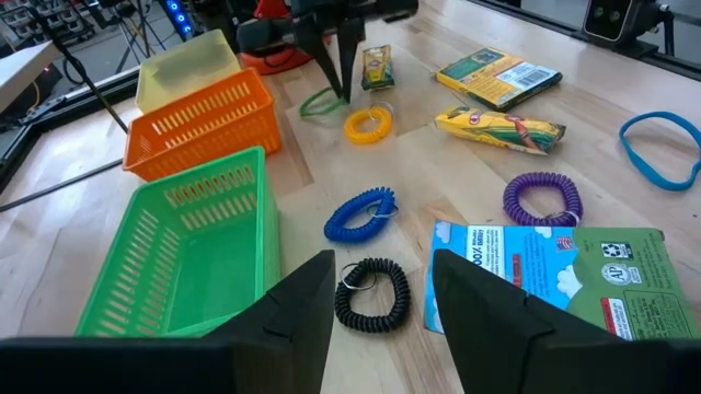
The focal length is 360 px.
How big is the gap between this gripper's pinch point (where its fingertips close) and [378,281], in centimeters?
12.9

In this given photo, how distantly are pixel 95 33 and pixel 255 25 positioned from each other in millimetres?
5551

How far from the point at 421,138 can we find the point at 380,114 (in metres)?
0.056

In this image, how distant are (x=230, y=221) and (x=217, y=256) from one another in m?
0.035

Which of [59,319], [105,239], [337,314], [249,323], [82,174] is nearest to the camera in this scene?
[249,323]

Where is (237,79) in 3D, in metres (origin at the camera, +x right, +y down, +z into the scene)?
(-0.134, -0.139, 0.407)

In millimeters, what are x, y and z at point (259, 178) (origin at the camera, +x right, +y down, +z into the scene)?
(-68, -16, 257)

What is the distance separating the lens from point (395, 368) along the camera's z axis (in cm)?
19.4

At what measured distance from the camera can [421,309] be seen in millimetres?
213

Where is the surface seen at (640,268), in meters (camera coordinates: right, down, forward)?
(0.138, 0.033, 0.170)

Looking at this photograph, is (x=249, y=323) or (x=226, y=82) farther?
(x=226, y=82)

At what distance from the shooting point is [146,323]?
0.794 feet

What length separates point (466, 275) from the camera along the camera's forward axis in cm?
8.6

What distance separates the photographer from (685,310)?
0.503ft

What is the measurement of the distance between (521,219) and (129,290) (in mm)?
268

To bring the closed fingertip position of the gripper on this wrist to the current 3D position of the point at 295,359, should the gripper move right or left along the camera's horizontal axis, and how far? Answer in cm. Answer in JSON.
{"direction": "left", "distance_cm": 2.0}

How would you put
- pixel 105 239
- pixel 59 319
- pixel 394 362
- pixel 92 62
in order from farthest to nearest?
pixel 92 62, pixel 105 239, pixel 59 319, pixel 394 362

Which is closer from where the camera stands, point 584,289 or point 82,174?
point 584,289

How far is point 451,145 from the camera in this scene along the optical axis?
31.0cm

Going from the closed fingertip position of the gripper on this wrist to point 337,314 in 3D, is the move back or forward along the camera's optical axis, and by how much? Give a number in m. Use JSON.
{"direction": "forward", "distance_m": 0.110}

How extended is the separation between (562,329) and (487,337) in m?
0.016

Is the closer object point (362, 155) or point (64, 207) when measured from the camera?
point (362, 155)

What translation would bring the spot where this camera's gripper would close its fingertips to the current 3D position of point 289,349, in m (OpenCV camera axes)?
(-0.020, 0.005, -0.053)

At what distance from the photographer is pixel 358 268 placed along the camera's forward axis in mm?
236

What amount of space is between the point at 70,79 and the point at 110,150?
4143 mm

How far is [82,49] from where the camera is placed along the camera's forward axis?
13.924ft

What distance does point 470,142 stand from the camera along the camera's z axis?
1.004 feet
